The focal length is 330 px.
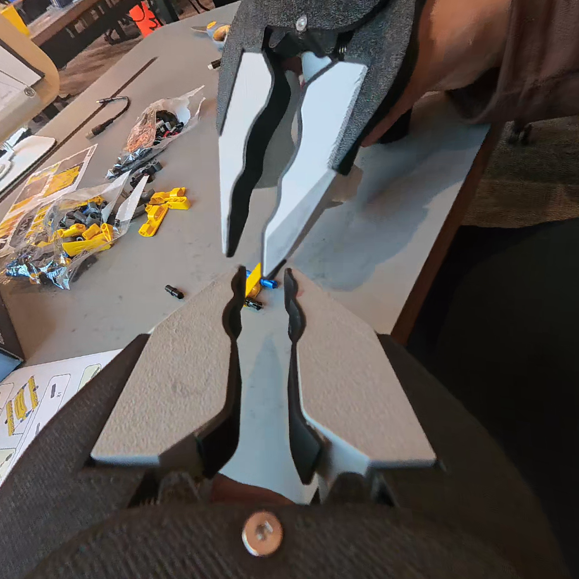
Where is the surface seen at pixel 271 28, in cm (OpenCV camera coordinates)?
(-0.9, -12.2, 16.1)

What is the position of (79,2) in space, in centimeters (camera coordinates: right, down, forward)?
(-94.2, -127.1, 146.5)

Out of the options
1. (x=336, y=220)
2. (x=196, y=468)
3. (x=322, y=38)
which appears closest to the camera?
(x=196, y=468)

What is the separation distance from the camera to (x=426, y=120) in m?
0.242

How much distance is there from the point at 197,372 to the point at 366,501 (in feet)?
0.150

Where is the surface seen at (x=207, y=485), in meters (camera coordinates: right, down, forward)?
(-0.033, 0.078, 0.127)

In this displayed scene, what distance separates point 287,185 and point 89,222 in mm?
233

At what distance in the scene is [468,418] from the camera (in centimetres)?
7.3

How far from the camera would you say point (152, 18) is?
2.737 meters

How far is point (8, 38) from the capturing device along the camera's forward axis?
1.510 feet

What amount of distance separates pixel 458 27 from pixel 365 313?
140 mm

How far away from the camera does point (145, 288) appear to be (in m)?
0.241

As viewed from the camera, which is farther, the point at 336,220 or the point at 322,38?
the point at 336,220

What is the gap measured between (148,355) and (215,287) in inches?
1.43

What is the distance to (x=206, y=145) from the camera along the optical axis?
338 mm

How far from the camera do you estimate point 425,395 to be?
3.08 inches

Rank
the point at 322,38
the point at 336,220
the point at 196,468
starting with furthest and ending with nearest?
1. the point at 336,220
2. the point at 322,38
3. the point at 196,468

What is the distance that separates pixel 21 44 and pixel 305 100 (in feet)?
1.885

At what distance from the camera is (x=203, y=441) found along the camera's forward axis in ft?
0.214

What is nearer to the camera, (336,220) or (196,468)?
(196,468)

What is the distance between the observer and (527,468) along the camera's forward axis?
0.193 meters

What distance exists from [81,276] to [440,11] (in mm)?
299
